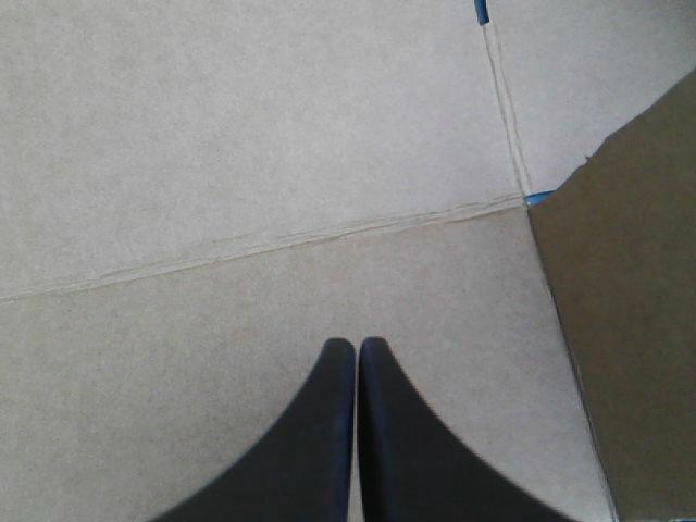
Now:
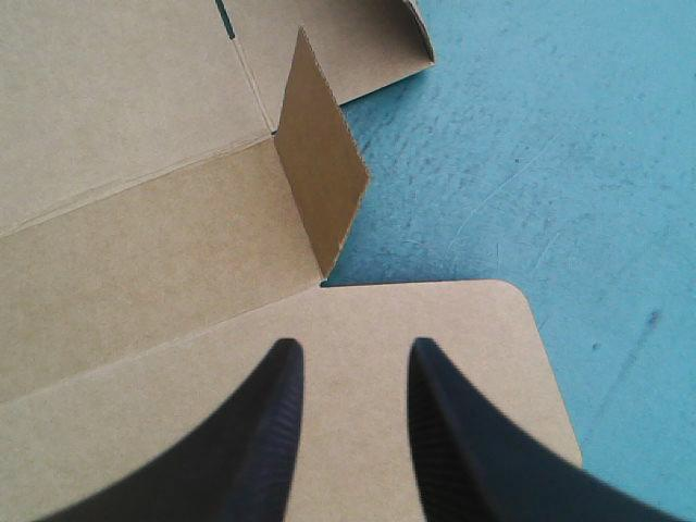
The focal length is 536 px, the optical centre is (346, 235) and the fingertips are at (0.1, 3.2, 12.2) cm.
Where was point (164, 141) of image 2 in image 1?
[339, 184]
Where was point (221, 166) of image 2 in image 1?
[425, 239]
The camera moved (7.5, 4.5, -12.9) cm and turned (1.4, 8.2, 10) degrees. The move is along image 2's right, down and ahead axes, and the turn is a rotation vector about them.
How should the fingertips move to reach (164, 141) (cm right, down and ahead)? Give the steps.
In image 1: (339, 184)
Lens distortion: small
Corrected for the turn = (339, 184) rotated by (-1.4, -8.2, -10) degrees = (254, 205)
Shift in x = 254 - 164 = 90 px
Pixels from centre = 254 - 346 = -92 px
Depth = (focal length · move right - pixels from centre · move ahead) / shift = (536 · 7.5 - (-92) · (-12.9)) / 90 = (4020 - 1186.8) / 90 = 2833.2 / 90 = 31.5 cm
Right of the camera = (x - centre x) · depth / focal length = (164 - 346) · 31.5 / 536 = -10.7 cm
Down from the camera = (y - centre y) · depth / focal length = (141 - 235) · 31.5 / 536 = -5.5 cm
From the fingertips = (right, down, depth) - fingertips = (-10.7, -5.5, 31.5) - (0.1, 3.2, 12.2) = (-10.8, -8.7, 19.3) cm
Would closing now pinch that exact spot? no
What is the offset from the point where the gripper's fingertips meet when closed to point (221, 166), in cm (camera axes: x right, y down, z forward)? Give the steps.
In image 1: (425, 239)
Lens distortion: small
Corrected for the turn = (425, 239) rotated by (-1.4, -8.2, -10) degrees = (349, 245)
Shift in x = 349 - 221 = 128 px
Pixels from centre = 349 - 346 = 3 px
Depth = (focal length · move right - pixels from centre · move ahead) / shift = (536 · 7.5 - 3 · (-12.9)) / 128 = (4020 - (-38.7)) / 128 = 4058.7 / 128 = 31.7 cm
Right of the camera = (x - centre x) · depth / focal length = (221 - 346) · 31.7 / 536 = -7.4 cm
Down from the camera = (y - centre y) · depth / focal length = (166 - 235) · 31.7 / 536 = -4.1 cm
From the fingertips = (right, down, depth) - fingertips = (-7.4, -4.1, 31.7) - (0.1, 3.2, 12.2) = (-7.5, -7.3, 19.5) cm
Would closing now pinch that exact spot? no
